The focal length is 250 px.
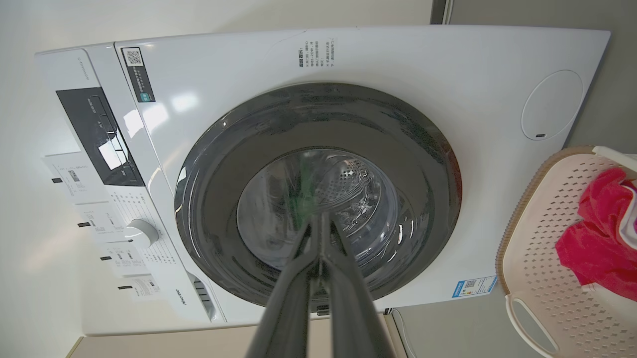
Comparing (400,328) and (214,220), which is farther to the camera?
(400,328)

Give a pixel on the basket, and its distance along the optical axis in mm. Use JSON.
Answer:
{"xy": [543, 278], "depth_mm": 412}

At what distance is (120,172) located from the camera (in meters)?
0.391

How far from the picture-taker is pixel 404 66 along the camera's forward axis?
0.323m

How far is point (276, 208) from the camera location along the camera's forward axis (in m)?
0.447

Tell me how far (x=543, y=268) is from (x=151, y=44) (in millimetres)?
691

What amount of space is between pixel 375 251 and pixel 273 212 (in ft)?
0.723

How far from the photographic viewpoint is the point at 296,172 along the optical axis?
409mm

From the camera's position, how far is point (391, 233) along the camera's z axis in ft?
1.524

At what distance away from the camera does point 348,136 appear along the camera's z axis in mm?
349

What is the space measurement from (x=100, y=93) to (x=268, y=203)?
282mm

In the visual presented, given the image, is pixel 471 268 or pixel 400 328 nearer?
pixel 471 268

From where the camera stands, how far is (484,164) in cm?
42.2

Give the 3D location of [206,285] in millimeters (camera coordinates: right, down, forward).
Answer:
(-243, 192, 531)

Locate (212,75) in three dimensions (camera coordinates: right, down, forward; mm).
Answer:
(-138, -159, 317)

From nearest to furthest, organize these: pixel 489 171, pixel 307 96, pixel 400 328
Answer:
pixel 307 96 < pixel 489 171 < pixel 400 328

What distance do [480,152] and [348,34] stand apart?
288mm

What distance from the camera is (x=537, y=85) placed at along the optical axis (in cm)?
35.0
